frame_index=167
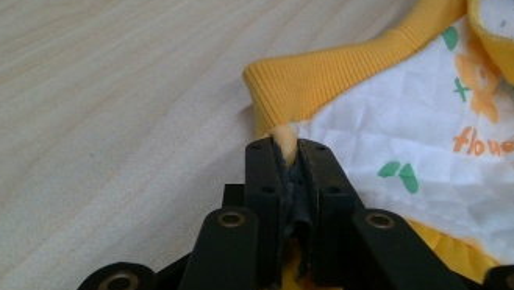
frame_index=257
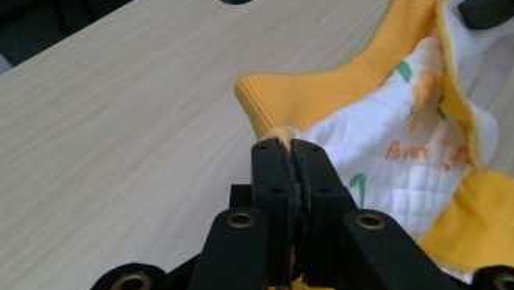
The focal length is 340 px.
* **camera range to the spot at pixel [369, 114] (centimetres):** 10.9
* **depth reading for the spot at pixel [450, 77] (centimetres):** 13.3
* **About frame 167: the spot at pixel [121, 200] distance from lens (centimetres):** 10.7
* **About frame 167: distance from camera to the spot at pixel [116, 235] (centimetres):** 10.3
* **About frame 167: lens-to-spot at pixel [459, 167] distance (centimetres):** 10.5
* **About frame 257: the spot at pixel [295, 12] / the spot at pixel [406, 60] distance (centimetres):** 26.5
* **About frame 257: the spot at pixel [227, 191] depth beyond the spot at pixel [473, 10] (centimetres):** 10.7
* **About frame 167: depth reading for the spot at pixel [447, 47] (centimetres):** 12.3
